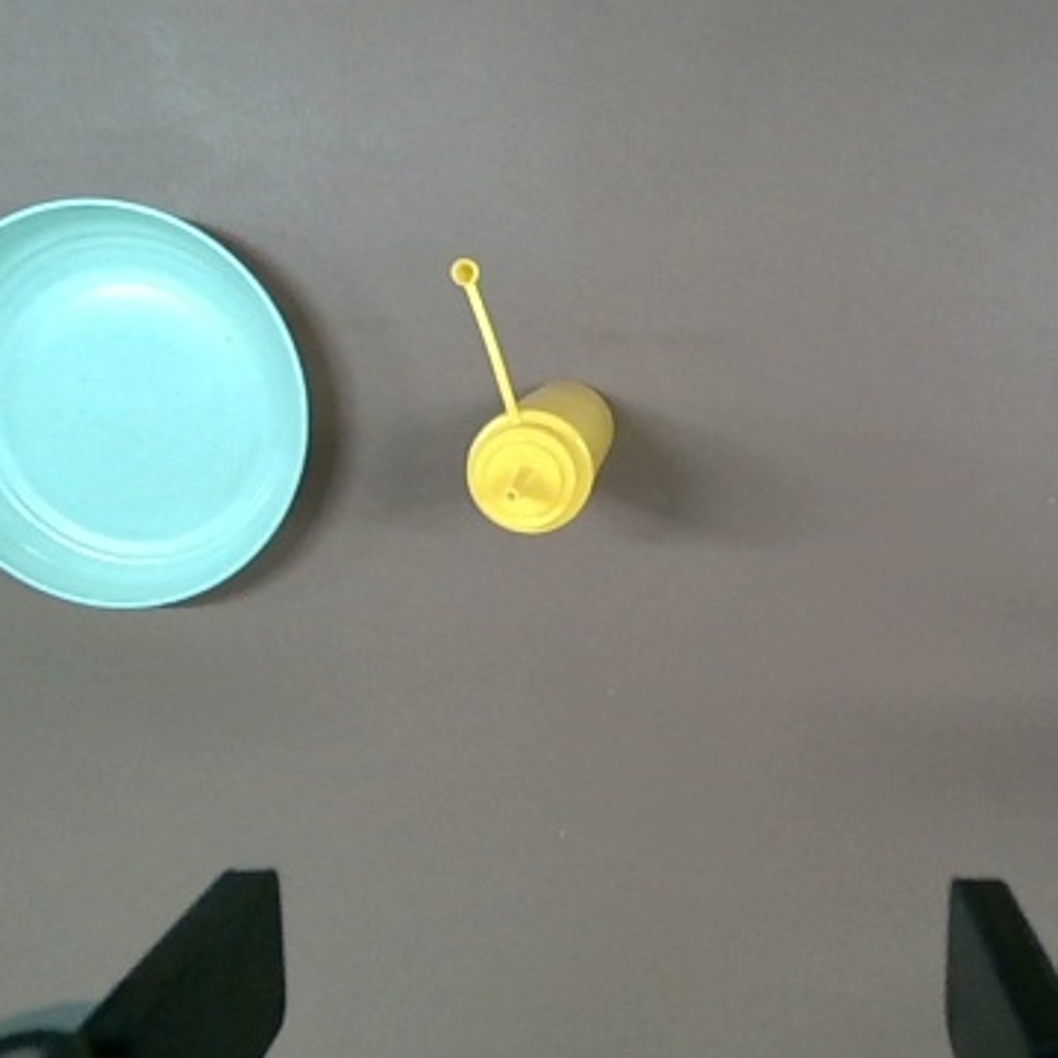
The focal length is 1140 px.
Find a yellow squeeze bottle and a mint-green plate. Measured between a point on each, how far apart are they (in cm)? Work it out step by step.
Yellow squeeze bottle: pixel (533, 462), depth ≈ 42.5 cm
Mint-green plate: pixel (101, 368), depth ≈ 56.6 cm
Offset in the image plane ≈ 24.3 cm
Depth offset = 56.6 − 42.5 = 14.1 cm
Total distance = √(offset in the image plane² + depth offset²) = √(24.3² + 14.1²) = 28.1 cm
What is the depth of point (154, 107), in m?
0.55
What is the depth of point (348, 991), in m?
0.62
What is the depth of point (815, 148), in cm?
54.2
